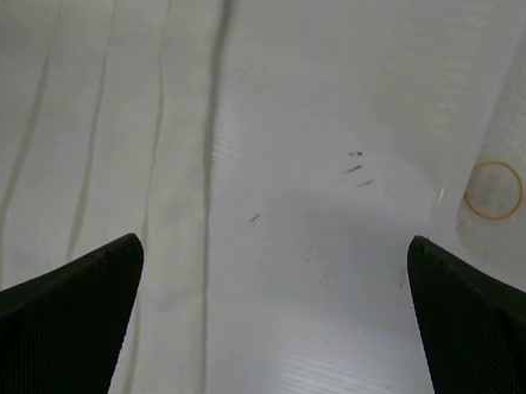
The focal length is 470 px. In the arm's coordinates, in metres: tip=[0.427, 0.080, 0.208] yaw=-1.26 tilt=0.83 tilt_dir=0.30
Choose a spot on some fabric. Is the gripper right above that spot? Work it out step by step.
Fabric: at (61, 23)
Going straight down, the gripper lands at: (282, 199)
Gap right in the picture ~ -0.156 m
Gap up in the picture ~ 0.126 m
Picture right, in the arm's axes = (cos(yaw), sin(yaw)) = (cos(-1.26), sin(-1.26)) = (0.306, -0.952)
Picture up, in the arm's axes = (-sin(yaw), cos(yaw)) = (0.952, 0.306)
Move = gap right * picture right + gap up * picture up = -0.156 * (0.306, -0.952) + 0.126 * (0.952, 0.306) = (0.072, 0.187) m
New position = tip + move = (0.427, 0.080) + (0.072, 0.187) = (0.499, 0.267) m
Distance to move = sqrt(0.072**2 + 0.187**2) = 0.200 m
Lined up (within 0.02 m)? 0.200 >= 0.02, so no
